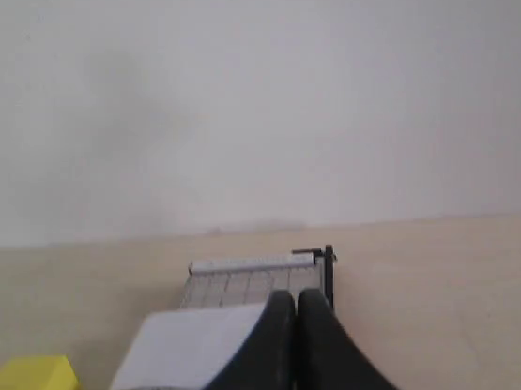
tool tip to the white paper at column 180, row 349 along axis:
0.304 m
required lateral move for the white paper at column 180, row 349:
Left
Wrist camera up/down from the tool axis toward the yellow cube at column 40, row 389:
Down
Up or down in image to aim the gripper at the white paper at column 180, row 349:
Down
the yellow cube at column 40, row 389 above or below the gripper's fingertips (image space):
Below
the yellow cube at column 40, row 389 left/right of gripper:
Left
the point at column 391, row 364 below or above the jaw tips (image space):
Below
